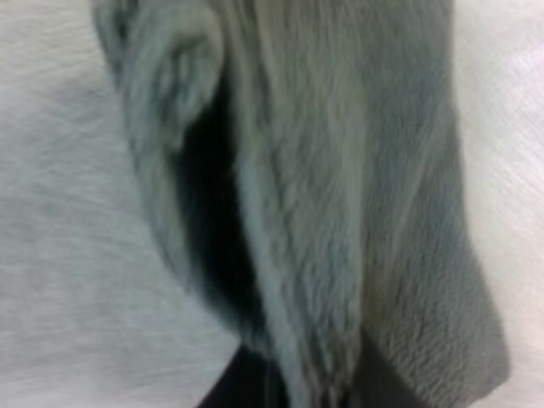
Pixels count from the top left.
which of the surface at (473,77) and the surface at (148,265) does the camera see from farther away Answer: The surface at (473,77).
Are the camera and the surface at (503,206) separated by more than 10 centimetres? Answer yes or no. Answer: Yes.
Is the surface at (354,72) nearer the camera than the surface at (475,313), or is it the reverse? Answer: The surface at (354,72).
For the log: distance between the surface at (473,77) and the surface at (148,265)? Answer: Around 13.9 centimetres.
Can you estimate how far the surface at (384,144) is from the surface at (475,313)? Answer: Around 5.9 centimetres.
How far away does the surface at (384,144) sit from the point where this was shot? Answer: Around 13.6 centimetres.
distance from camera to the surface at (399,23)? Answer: Around 13.5 centimetres.
